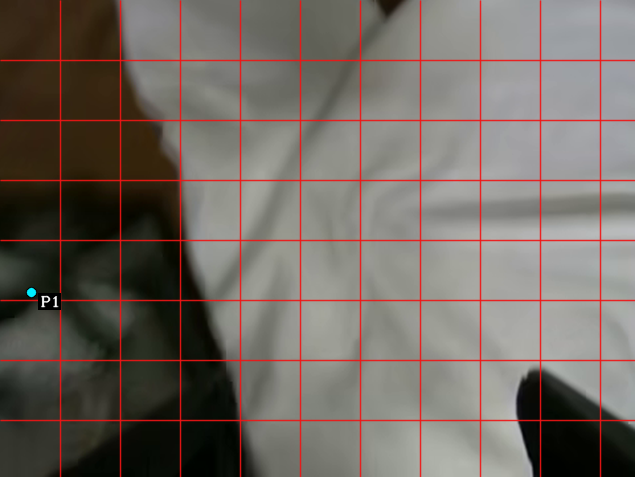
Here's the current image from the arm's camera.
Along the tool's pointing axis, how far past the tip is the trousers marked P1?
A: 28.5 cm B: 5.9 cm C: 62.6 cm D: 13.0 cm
D
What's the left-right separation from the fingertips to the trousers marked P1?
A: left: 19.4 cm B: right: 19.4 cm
A
